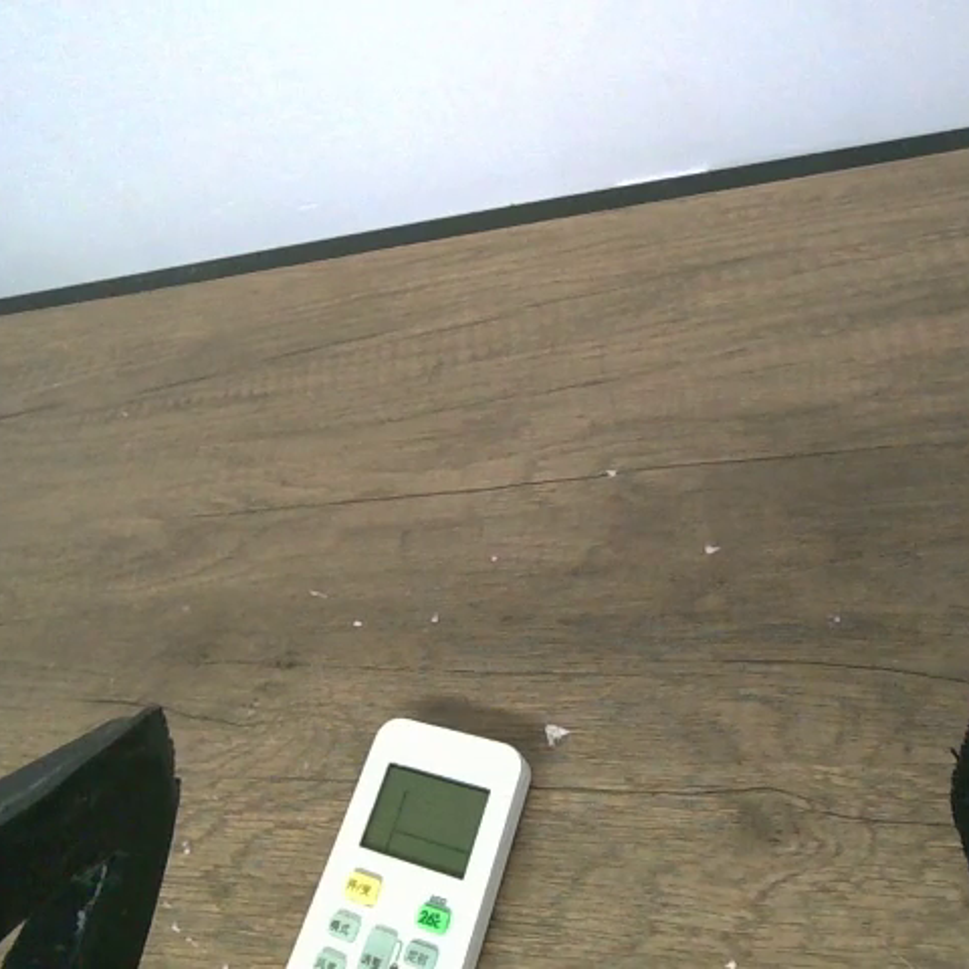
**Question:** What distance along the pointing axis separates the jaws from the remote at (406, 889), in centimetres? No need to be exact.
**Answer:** Estimated 9 centimetres.

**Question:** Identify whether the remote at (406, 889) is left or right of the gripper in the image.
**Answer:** Left.

